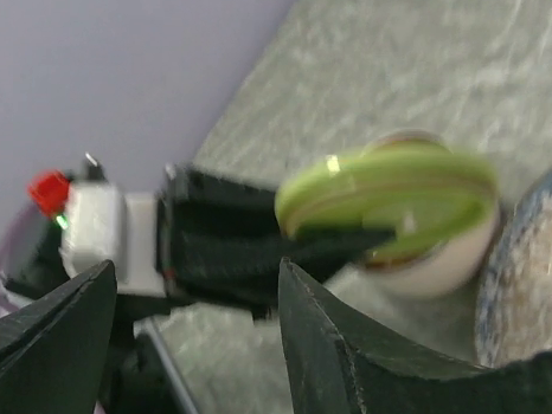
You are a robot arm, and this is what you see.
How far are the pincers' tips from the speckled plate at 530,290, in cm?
Approx. 25.7 cm
